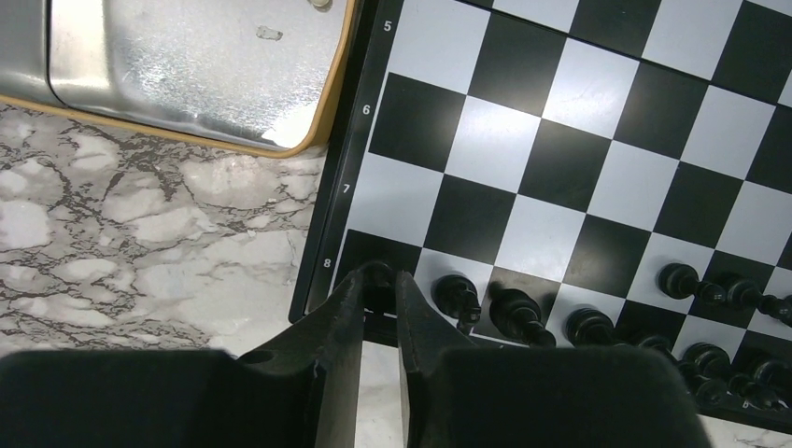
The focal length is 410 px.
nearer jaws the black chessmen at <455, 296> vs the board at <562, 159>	black chessmen
